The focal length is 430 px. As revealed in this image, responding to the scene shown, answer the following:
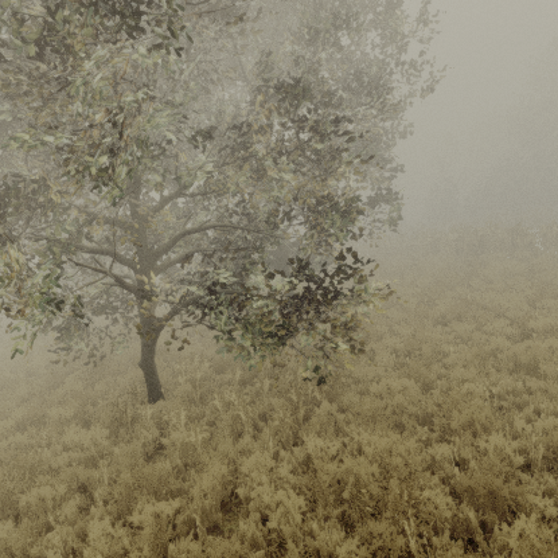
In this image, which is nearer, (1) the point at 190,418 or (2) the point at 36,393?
(1) the point at 190,418

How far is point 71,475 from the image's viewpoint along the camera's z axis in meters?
6.63

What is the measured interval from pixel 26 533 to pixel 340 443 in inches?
181

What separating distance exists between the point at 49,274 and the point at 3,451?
4.83m

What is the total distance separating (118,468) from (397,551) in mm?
4202

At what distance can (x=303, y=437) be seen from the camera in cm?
701

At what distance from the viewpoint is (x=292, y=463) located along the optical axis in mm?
6512

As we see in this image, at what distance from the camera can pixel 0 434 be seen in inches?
321

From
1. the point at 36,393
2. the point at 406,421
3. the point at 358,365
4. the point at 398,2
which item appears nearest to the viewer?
the point at 406,421

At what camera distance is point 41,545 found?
520cm

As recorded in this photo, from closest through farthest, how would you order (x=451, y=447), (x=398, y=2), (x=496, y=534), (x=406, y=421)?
(x=496, y=534), (x=451, y=447), (x=406, y=421), (x=398, y=2)

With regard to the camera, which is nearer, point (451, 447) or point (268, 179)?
point (451, 447)

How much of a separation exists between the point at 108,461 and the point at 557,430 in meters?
6.78

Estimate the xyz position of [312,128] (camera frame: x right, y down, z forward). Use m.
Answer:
(0.51, -2.55, 7.35)

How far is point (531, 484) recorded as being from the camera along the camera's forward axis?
218 inches

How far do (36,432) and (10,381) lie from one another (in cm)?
487

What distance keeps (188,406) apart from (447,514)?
5.27 meters

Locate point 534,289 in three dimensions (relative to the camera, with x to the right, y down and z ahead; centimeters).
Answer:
(729, 30, 1375)

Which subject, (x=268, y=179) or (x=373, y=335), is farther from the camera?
(x=373, y=335)

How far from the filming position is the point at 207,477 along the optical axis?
576 centimetres

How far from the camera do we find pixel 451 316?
1344cm

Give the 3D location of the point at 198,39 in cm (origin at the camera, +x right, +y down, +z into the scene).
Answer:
(-185, -537, 936)
